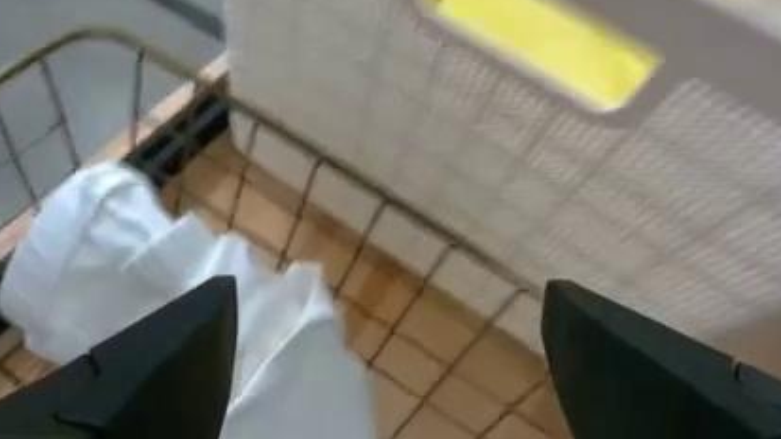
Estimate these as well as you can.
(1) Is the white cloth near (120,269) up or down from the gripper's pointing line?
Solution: The gripper should go down.
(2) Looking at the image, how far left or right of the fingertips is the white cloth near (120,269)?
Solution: It comes to 0.092 m left.
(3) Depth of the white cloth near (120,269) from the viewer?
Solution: Around 0.230 m.
